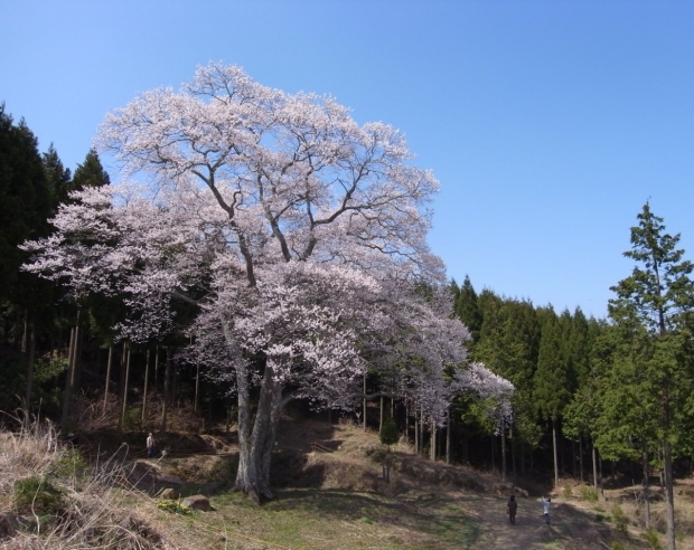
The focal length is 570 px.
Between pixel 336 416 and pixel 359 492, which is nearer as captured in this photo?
pixel 359 492

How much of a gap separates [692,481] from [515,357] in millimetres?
16532

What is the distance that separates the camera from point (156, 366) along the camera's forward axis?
95.0ft

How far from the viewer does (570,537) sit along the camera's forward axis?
16.0 metres

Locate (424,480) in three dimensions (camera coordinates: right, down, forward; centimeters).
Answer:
(343, 905, 2530)

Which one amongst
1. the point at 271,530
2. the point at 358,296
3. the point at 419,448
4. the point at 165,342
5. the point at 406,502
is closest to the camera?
the point at 271,530

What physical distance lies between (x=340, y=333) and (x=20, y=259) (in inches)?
391

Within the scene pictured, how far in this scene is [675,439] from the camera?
1639cm

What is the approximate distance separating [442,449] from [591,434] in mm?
10700

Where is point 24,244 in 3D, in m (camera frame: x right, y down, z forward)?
(-9.21, -0.88, 16.39)

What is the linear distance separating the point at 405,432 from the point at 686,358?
70.6 feet

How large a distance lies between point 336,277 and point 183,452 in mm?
15045

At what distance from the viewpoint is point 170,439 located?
1029 inches

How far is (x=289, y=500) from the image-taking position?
50.4 ft

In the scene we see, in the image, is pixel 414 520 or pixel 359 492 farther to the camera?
pixel 359 492

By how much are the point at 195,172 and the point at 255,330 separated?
176 inches

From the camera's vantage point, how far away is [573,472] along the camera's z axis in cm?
3897

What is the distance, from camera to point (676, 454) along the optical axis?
18.3m

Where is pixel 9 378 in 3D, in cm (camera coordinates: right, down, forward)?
(-1063, 326, 1809)

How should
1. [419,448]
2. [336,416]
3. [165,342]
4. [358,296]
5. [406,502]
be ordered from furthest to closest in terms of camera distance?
[336,416] → [419,448] → [165,342] → [406,502] → [358,296]

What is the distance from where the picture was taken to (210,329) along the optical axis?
17688 mm

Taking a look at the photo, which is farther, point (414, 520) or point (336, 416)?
point (336, 416)

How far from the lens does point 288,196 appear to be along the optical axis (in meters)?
15.7
